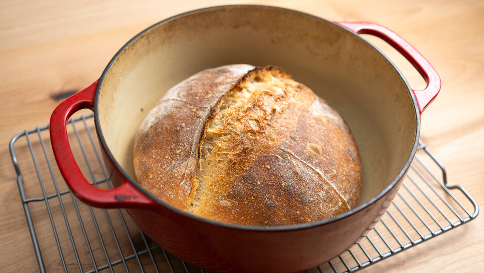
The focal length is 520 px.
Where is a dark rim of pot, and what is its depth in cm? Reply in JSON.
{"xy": [258, 228], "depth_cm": 36.3}
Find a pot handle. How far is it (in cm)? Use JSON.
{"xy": [73, 169], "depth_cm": 39.4}
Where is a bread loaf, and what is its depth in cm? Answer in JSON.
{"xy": [247, 150], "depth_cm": 46.0}
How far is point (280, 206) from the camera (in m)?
0.445
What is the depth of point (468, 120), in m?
0.647
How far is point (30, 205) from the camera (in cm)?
53.4
